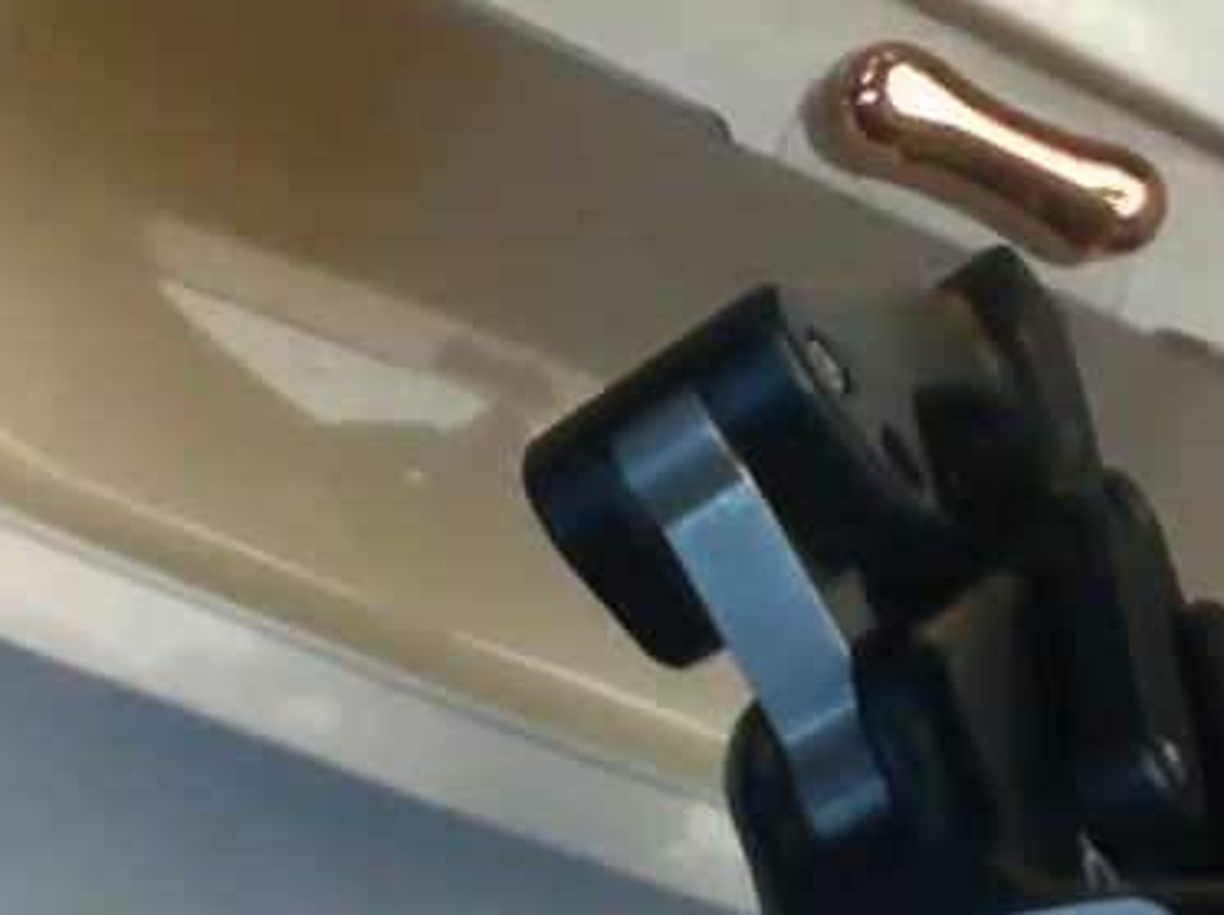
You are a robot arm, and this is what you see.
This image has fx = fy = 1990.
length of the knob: 5 cm
